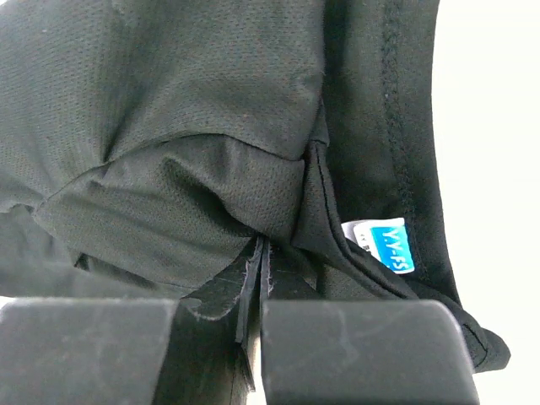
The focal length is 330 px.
what's the x/y/z offset of the blue label from the fingertips in cm? camera axes: x right, y down, z forward
(4.7, -0.5, -2.7)
